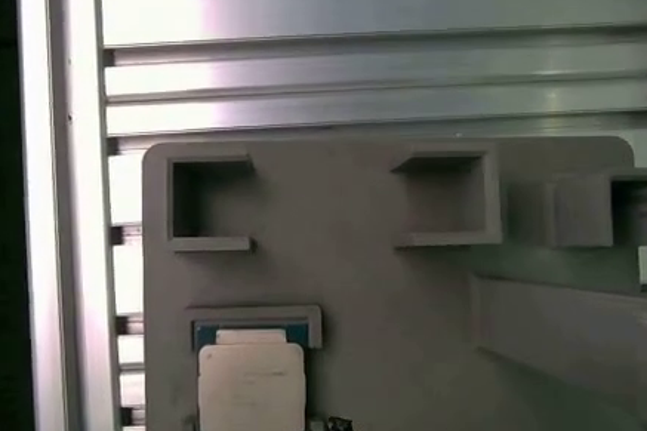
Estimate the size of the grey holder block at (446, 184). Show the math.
Physical span ~ 3.8 cm
Opposite edges: (444, 143), (450, 245)
Apparent span = sqrt((450 - 444)**2 + (245 - 143)**2) = 102 px
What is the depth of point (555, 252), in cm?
25.7
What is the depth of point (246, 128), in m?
0.26
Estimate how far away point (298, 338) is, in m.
0.24
